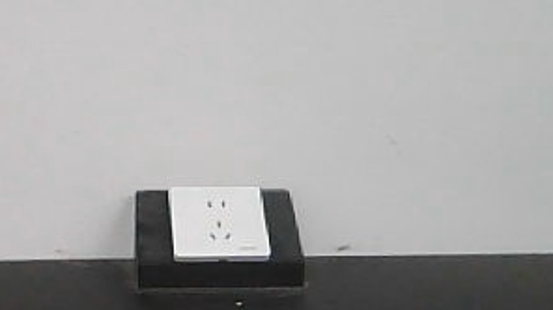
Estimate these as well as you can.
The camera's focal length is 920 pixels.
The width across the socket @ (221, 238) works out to 8.4 centimetres.
